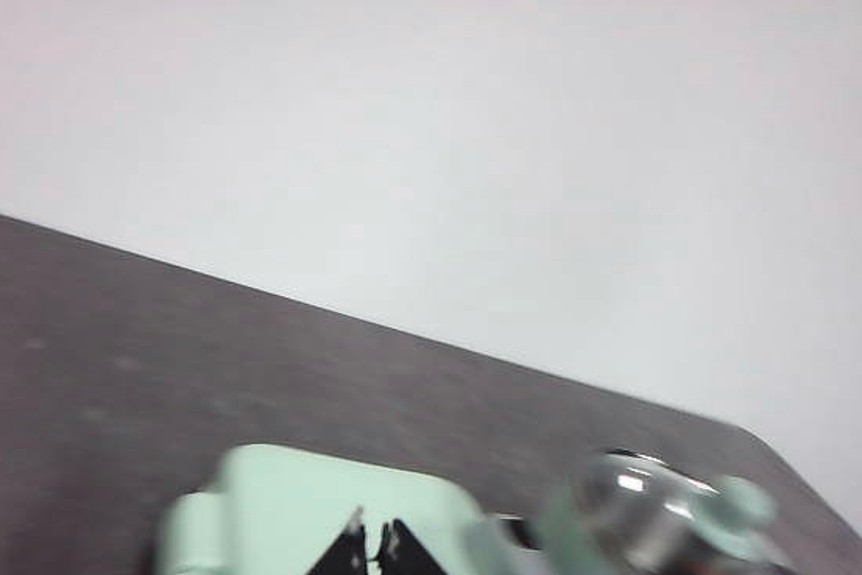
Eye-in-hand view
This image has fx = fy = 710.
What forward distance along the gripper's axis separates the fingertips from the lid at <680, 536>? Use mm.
233mm

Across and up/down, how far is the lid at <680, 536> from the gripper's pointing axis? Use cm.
right: 16.8cm; down: 15.2cm

